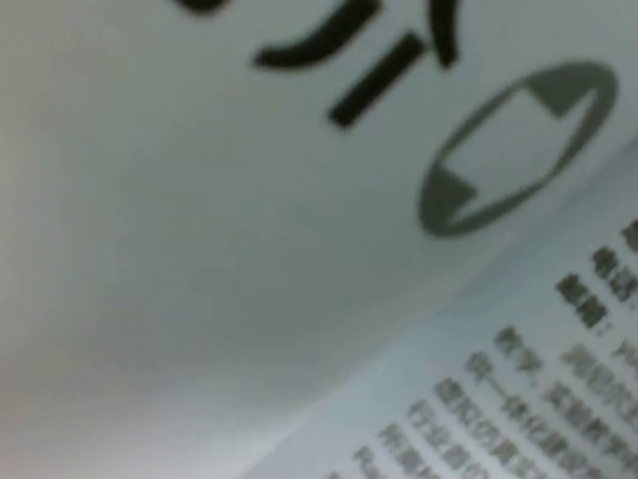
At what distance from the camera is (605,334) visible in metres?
0.117

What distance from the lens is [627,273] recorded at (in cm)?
11.6

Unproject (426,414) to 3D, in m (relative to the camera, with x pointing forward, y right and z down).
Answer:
(0.123, 0.013, 0.021)

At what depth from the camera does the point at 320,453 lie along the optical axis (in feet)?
0.418

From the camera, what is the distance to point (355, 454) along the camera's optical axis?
126 mm

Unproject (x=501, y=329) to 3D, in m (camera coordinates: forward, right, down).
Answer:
(0.120, 0.022, 0.011)

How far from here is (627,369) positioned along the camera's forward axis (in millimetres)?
117

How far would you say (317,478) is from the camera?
0.128m

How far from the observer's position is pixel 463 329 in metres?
0.121

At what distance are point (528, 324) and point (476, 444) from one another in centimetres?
1.6

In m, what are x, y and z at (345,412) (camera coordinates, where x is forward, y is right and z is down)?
(0.126, 0.003, 0.022)

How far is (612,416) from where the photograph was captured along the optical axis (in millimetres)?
118

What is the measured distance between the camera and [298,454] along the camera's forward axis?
0.128 metres
